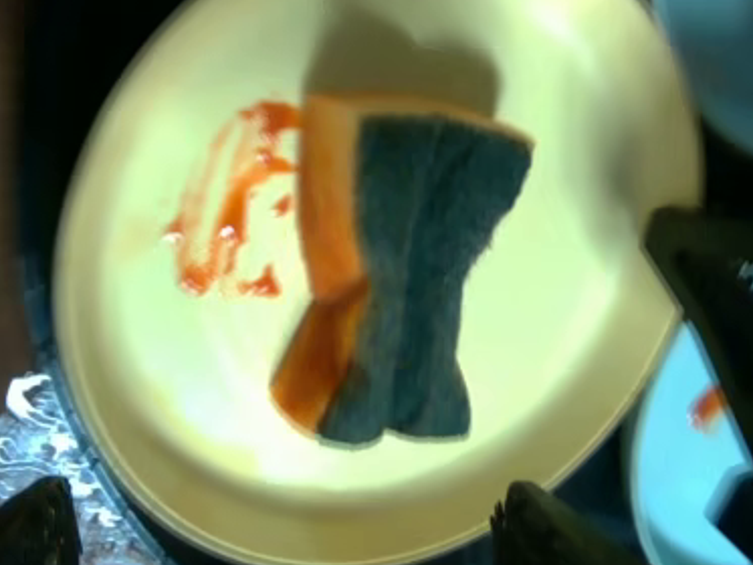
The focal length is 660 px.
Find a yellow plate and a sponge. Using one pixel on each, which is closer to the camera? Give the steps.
Yellow plate: at (459, 9), depth ≈ 17.1 cm
Sponge: at (414, 168), depth ≈ 15.0 cm
Depths: 15.0 < 17.1
Answer: sponge
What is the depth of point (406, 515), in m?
0.221
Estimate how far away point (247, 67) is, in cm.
16.3
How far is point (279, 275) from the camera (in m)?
0.184
